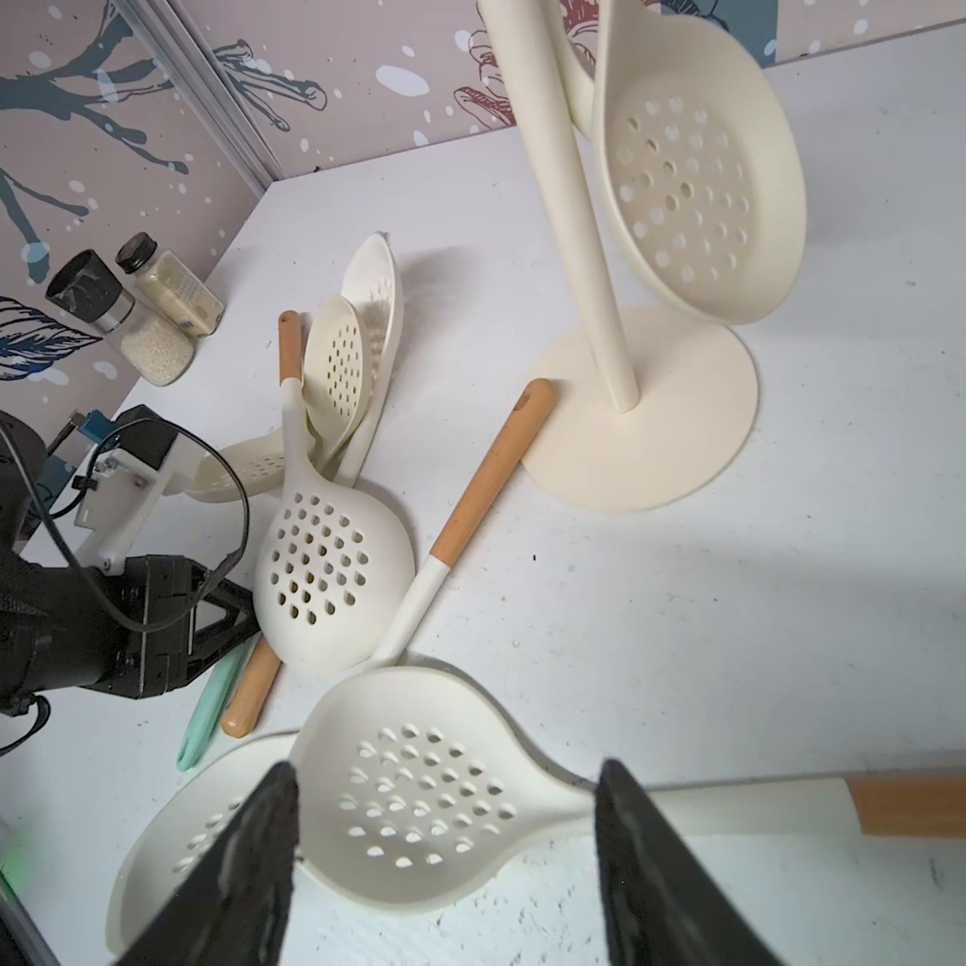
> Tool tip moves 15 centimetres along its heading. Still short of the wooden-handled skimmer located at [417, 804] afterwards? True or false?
false
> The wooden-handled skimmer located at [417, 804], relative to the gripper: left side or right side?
Left for the wooden-handled skimmer located at [417, 804].
